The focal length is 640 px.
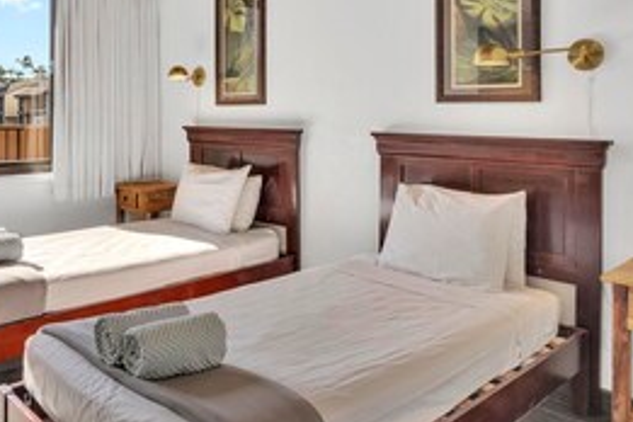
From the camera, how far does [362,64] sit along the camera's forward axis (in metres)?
3.81

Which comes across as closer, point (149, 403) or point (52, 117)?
point (149, 403)

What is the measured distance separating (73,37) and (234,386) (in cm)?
354

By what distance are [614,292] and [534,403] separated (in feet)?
1.77

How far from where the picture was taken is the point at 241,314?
260 centimetres

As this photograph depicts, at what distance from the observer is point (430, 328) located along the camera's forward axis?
8.22 feet

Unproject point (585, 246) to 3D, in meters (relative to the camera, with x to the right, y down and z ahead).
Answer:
(1.15, 0.12, 3.06)

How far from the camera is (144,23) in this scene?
16.4 feet

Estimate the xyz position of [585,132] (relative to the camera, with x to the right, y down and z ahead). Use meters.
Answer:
(1.18, -0.38, 3.04)

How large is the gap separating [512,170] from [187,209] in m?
2.10

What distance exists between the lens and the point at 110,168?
489 centimetres

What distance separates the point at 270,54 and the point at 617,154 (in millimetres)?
2256

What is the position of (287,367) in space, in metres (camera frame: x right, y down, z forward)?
(-0.11, 0.47, 2.11)

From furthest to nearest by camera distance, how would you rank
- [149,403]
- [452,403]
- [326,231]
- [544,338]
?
[326,231] → [544,338] → [452,403] → [149,403]

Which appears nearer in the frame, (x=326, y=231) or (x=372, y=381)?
(x=372, y=381)

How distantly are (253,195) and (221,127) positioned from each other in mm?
673

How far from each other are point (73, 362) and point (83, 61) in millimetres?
3140

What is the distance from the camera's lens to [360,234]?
3985 millimetres

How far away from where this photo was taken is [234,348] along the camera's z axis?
88.7 inches

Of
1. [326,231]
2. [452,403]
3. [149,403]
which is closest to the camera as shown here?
[149,403]

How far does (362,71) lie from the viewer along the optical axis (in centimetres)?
381

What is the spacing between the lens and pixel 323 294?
2.88m
